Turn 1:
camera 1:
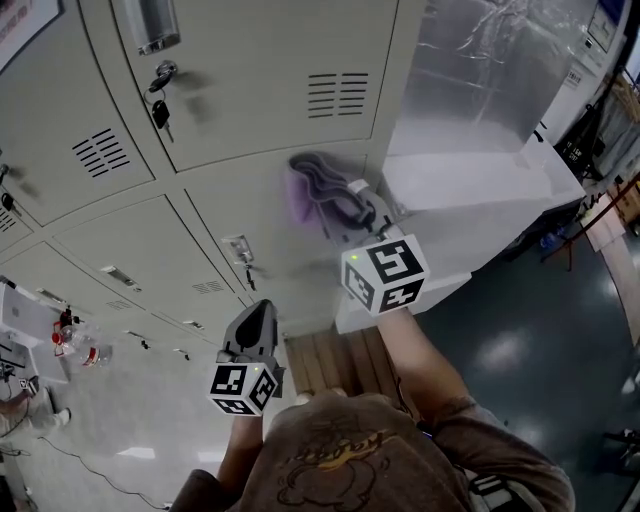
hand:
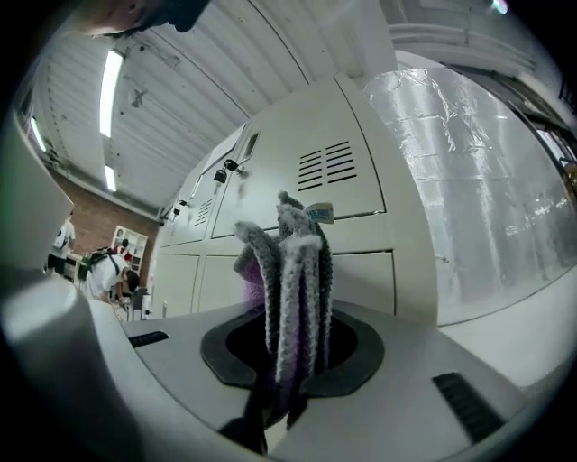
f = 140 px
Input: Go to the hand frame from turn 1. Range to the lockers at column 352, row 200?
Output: 115 mm
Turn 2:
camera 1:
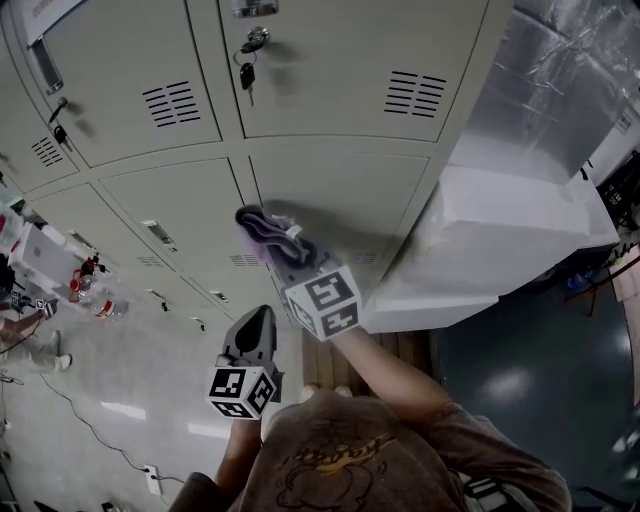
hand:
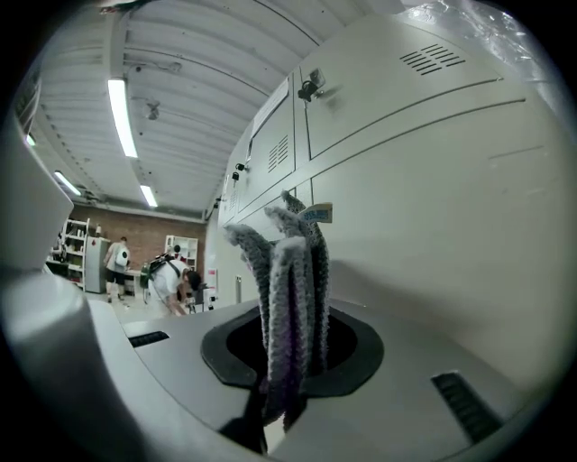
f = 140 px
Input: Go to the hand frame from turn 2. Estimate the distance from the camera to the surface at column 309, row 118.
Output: 193 mm
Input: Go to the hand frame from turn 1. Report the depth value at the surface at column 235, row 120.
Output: 1274 mm
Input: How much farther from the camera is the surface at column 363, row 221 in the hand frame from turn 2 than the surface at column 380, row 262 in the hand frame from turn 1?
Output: 25 mm
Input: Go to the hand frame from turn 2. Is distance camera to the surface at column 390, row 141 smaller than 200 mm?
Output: yes
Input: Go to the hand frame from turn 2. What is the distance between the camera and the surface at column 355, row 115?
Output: 127 mm
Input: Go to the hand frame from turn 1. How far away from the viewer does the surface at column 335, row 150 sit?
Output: 146 mm
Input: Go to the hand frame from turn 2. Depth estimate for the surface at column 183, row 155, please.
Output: 1771 mm
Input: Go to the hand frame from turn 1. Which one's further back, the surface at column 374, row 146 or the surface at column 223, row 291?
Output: the surface at column 223, row 291
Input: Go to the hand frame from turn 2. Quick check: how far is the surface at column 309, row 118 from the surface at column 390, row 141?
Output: 156 mm
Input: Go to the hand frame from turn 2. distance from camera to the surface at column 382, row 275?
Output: 94 mm
